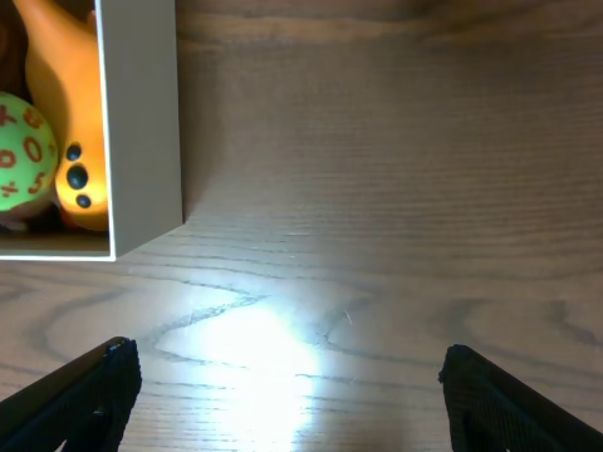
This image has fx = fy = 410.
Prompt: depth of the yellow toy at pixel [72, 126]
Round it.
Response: 23 cm.

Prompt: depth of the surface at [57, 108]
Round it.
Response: 23 cm.

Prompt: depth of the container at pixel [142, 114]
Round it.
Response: 23 cm.

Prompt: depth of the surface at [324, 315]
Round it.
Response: 31 cm.

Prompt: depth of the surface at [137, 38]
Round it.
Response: 22 cm.

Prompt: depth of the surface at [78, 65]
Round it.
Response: 23 cm.

